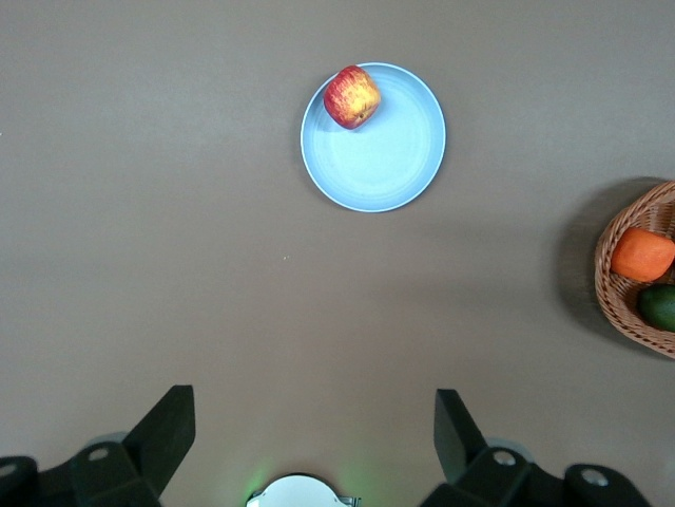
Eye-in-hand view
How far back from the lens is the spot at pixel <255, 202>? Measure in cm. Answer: about 61.1 cm
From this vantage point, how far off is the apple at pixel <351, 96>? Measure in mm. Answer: about 505 mm
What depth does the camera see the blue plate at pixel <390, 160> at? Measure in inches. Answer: about 23.1 in
